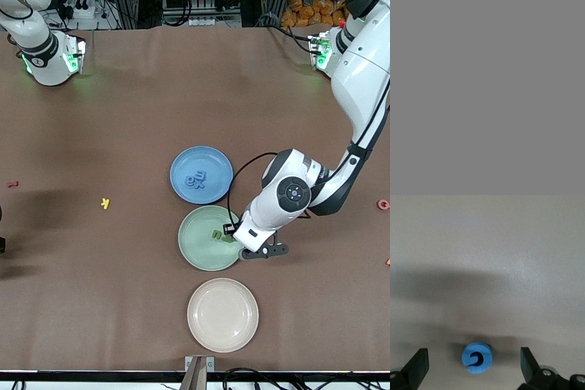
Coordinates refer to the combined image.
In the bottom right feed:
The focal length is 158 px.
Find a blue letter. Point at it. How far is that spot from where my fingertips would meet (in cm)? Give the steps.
Where the fingertips would meet: at (474, 350), depth ≈ 16.4 cm
Blue letter: at (477, 358), depth ≈ 16.6 cm
Ahead = object depth − fingertip depth = 16.6 − 16.4 = 0.2 cm
Right of the fingertips ≈ 0.2 cm
Down from the fingertips ≈ 0.9 cm
Distance = √(ahead² + right² + down²) = √(0.2² + 0.2² + 0.9²) = 0.9 cm
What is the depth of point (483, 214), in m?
0.159
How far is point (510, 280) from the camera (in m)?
0.166
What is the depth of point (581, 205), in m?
0.161
